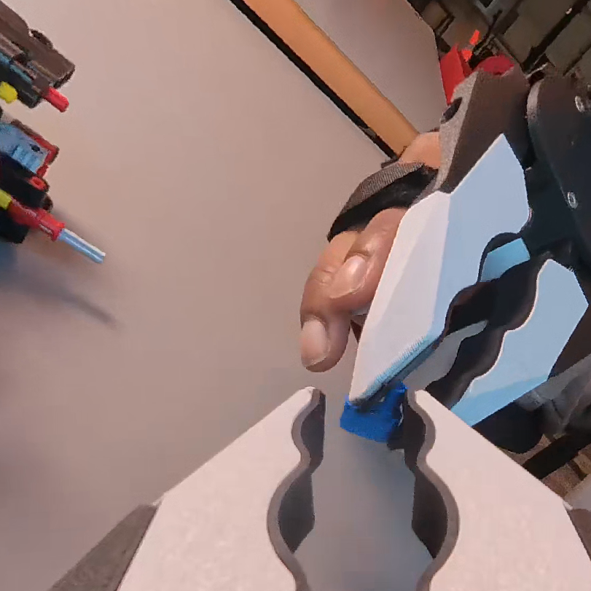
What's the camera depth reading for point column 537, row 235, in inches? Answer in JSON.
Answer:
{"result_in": 8.3}
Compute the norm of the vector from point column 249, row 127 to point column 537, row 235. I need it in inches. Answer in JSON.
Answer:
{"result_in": 11.6}
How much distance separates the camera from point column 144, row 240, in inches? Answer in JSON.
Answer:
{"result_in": 11.2}
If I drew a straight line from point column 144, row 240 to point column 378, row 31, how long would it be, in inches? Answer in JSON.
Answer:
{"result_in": 28.9}
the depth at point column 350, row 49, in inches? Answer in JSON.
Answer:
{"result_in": 27.2}
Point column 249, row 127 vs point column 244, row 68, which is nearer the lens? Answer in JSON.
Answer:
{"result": "point column 249, row 127"}
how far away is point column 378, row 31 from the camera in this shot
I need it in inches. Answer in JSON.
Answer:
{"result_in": 36.2}
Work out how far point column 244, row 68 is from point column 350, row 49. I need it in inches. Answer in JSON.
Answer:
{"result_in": 7.5}
